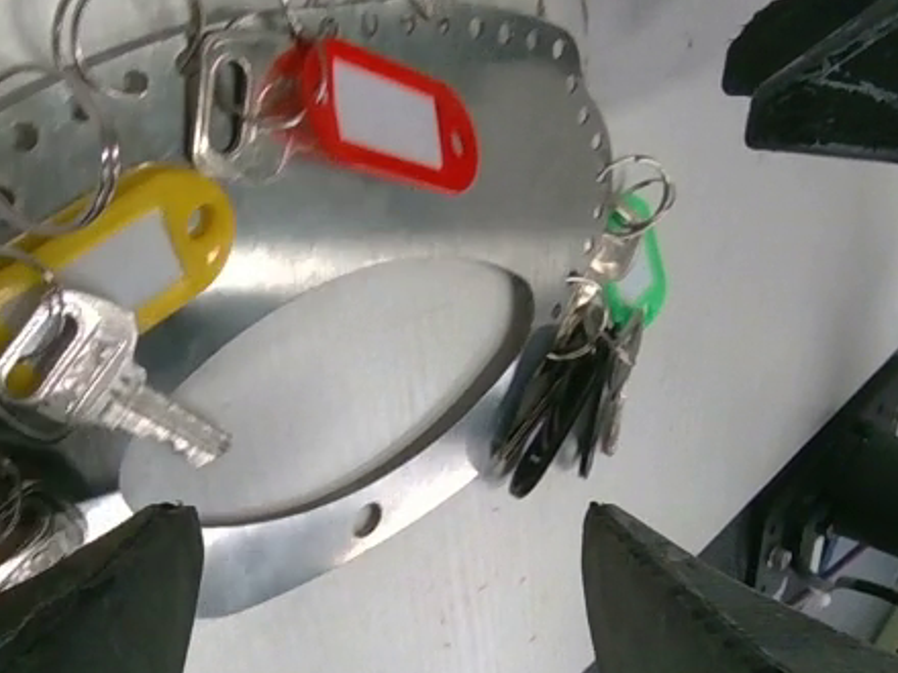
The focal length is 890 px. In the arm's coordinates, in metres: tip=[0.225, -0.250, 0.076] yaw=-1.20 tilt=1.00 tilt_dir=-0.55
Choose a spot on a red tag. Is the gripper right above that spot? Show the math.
Red tag: pixel (386, 125)
Where the gripper would land: (225, 464)
Gap right in the image: about 0.030 m
Gap up in the image: about 0.062 m
Image right, in the arm's axes = (cos(yaw), sin(yaw)) = (cos(-1.20), sin(-1.20)) = (0.362, -0.932)
Image up, in the arm's axes = (-sin(yaw), cos(yaw)) = (0.932, 0.362)
Move = gap right * image right + gap up * image up = 0.030 * (0.362, -0.932) + 0.062 * (0.932, 0.362) = (0.069, -0.006) m
Goal = tip + move = (0.225, -0.250) + (0.069, -0.006) = (0.294, -0.256) m
Length of the move = sqrt(0.069^2 + (-0.006)^2) = 0.069 m
Lined up (within 0.02 m)? 0.069 >= 0.02, so no
